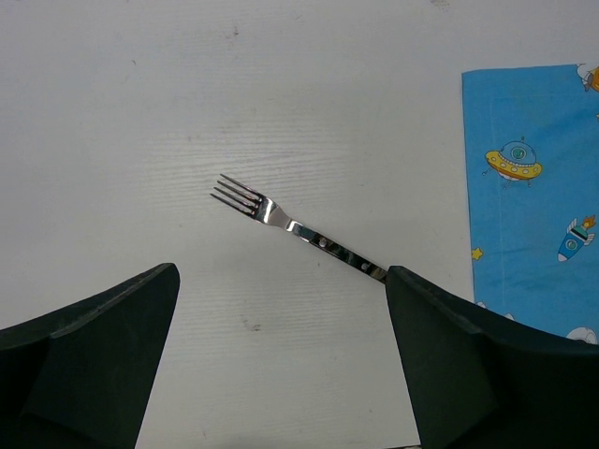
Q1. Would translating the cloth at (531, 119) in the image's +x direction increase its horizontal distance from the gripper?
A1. Yes.

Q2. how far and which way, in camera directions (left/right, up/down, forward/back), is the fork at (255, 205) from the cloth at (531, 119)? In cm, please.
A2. Left: 26.7 centimeters, down: 8.5 centimeters, back: 1.2 centimeters.

